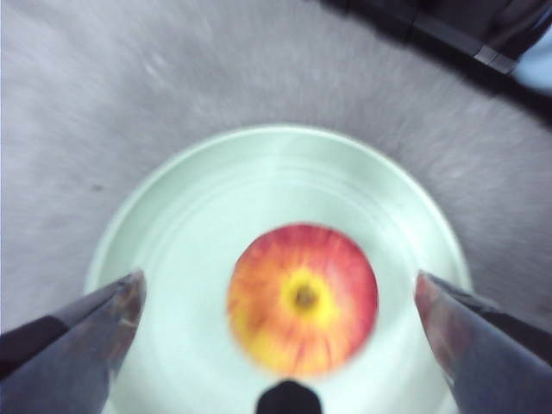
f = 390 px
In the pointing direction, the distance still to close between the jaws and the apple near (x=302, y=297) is 16 millimeters.
